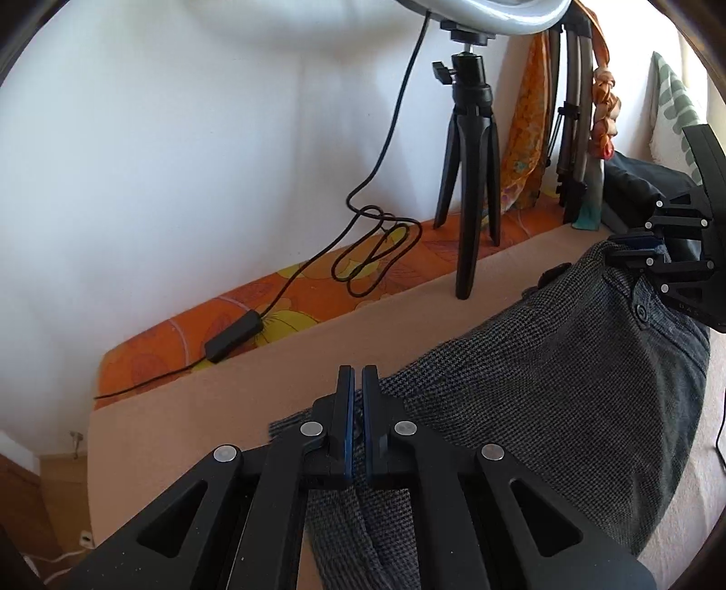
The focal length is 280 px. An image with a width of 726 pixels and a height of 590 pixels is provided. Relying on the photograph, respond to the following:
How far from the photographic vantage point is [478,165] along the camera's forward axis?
0.581 ft

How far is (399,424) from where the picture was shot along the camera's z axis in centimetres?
7.8

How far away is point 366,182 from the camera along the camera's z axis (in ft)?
0.867

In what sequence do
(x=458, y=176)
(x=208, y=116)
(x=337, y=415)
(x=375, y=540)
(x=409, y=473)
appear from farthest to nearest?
(x=458, y=176), (x=208, y=116), (x=375, y=540), (x=337, y=415), (x=409, y=473)

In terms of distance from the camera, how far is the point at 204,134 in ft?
0.586

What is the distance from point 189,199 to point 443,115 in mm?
267

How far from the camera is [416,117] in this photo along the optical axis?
230mm

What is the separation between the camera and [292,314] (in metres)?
0.265

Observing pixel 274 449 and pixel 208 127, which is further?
pixel 208 127

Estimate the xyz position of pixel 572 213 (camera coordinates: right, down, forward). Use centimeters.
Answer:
(28.4, -11.7, 27.3)

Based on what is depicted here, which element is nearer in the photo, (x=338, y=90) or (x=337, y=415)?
(x=337, y=415)

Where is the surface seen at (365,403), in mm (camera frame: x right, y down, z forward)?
(3, 35, 91)

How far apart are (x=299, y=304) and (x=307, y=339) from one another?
4.8 centimetres

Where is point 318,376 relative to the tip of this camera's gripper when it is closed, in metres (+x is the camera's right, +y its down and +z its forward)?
(-0.031, 0.025, 0.082)

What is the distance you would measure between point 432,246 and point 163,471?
1.168 ft

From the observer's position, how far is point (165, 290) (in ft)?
0.880

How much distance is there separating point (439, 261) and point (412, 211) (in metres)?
0.075

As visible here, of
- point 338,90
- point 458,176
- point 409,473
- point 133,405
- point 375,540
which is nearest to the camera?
point 409,473

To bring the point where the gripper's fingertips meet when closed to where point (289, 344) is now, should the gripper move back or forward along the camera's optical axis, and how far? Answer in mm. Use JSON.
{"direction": "forward", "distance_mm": 105}

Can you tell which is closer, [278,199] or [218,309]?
[278,199]

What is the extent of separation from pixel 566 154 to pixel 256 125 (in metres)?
0.352

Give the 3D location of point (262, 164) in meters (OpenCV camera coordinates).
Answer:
(-0.086, -0.124, 0.219)

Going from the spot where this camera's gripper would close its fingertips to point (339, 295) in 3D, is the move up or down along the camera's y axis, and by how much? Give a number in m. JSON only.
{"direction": "up", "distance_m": 0.041}

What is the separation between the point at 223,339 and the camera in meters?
0.240

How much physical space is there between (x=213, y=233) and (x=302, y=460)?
0.251m

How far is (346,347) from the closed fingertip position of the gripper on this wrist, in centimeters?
9.6

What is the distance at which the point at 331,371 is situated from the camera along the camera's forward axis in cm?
21.5
